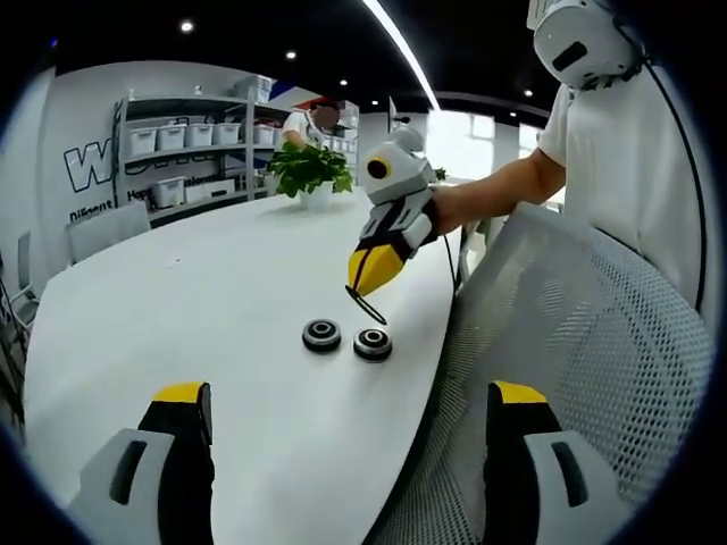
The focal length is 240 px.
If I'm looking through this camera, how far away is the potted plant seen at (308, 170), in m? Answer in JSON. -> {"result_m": 0.887}
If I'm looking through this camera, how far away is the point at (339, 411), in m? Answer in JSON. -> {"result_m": 0.190}
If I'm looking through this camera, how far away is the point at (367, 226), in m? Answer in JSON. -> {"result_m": 0.271}
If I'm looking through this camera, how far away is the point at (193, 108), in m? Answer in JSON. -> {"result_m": 1.615}
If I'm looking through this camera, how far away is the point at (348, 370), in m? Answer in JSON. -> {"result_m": 0.236}
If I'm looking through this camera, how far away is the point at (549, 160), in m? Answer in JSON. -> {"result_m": 0.277}
